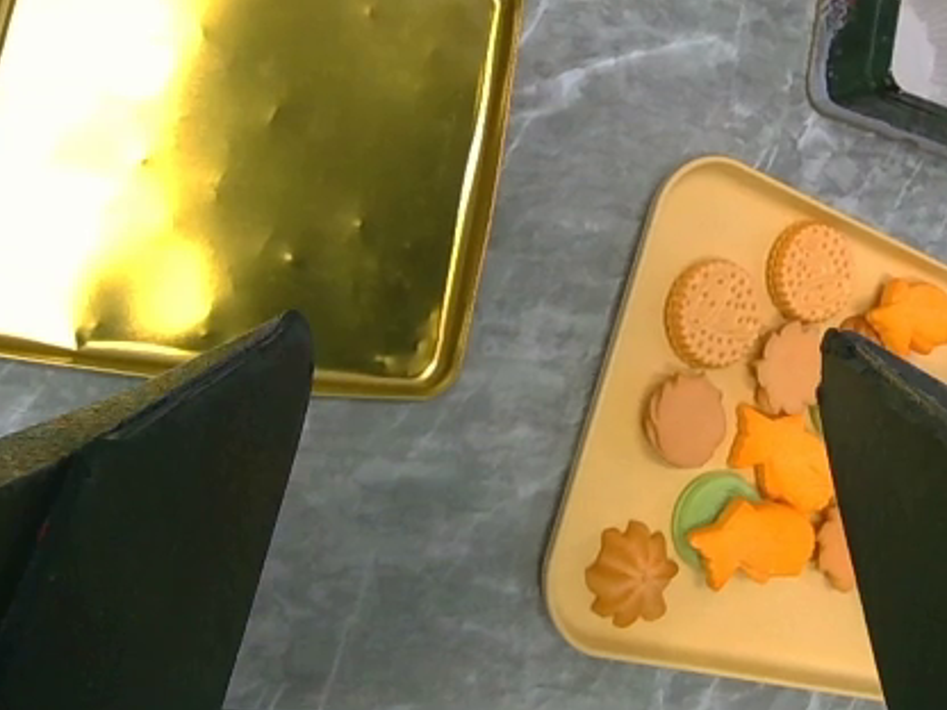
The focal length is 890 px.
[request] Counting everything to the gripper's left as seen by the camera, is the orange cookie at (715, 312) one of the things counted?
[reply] no
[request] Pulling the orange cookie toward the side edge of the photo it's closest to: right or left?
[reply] right
